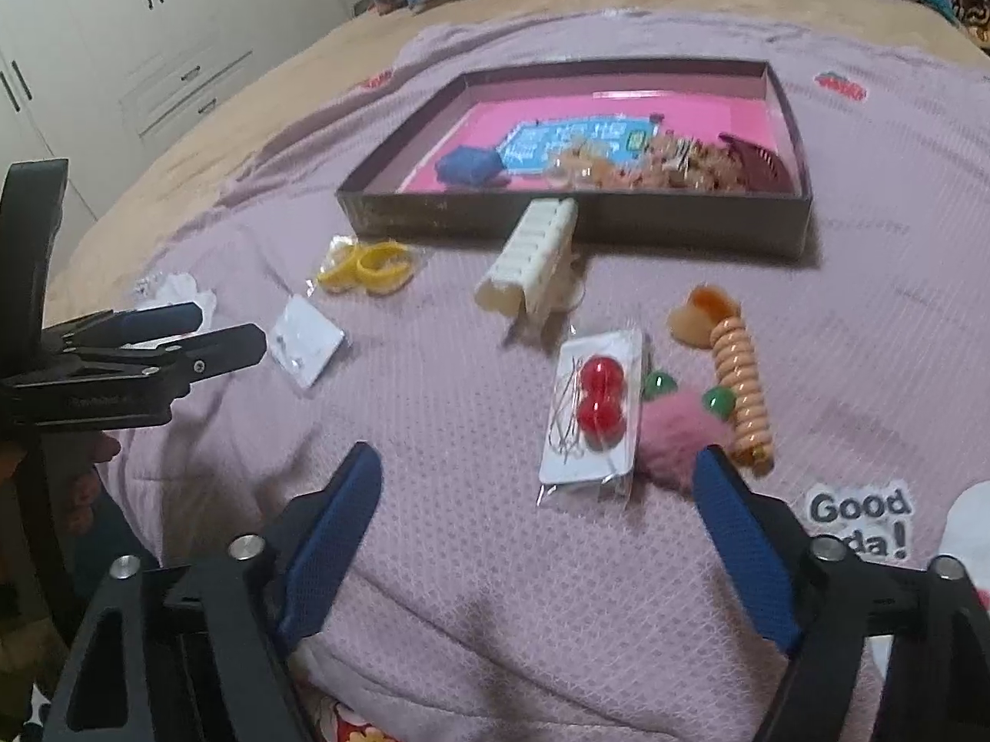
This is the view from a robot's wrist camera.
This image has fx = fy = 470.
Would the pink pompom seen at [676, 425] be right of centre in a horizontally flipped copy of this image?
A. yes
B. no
B. no
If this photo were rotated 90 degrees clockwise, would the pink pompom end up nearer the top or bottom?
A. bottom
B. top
A. bottom
